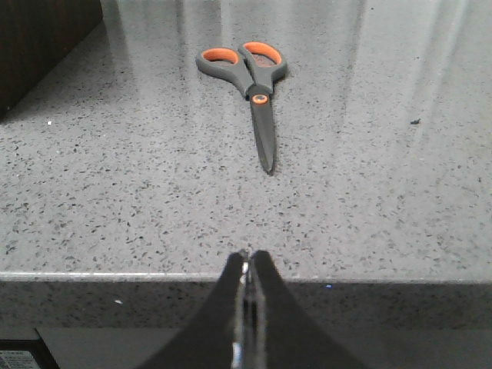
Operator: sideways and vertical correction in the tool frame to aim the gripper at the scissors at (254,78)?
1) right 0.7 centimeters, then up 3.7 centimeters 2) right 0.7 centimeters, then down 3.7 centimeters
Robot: 1
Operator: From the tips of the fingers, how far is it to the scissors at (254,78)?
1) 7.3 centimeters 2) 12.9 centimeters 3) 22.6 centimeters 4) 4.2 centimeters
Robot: 3
